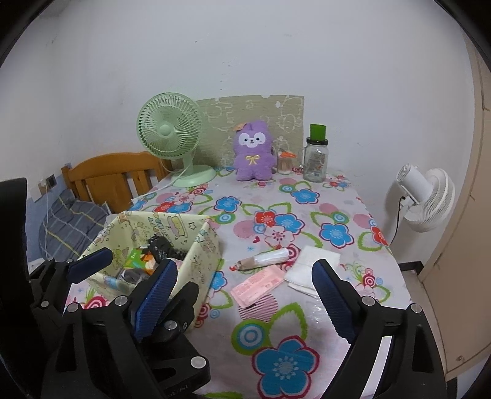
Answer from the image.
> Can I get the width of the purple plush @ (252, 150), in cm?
about 13.2 cm
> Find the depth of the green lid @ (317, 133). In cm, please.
about 52.8 cm
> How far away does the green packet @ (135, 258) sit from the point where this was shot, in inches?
about 12.2 in
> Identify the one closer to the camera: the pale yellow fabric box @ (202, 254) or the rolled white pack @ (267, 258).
the pale yellow fabric box
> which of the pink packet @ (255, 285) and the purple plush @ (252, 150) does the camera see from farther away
the purple plush
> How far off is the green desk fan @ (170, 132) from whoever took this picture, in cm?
about 49.6 cm
